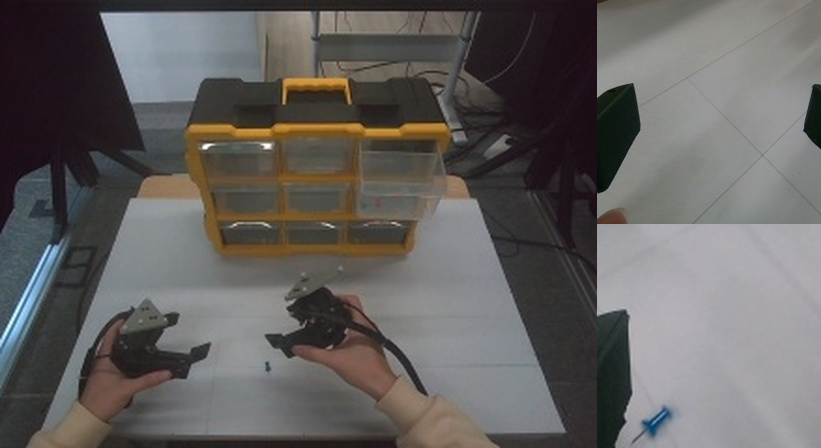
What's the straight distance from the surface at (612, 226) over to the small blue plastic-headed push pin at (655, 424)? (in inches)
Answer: Somewhere around 4.8 in.
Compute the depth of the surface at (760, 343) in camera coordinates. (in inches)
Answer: The camera is 7.7 in from the surface at (760, 343).
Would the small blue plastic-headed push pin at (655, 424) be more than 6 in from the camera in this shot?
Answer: Yep
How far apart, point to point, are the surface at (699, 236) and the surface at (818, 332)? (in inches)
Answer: Around 3.4 in, point to point.
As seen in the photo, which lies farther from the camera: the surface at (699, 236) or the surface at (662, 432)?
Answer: The surface at (699, 236) is further away.
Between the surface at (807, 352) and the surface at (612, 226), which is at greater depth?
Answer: The surface at (612, 226) is more distant.
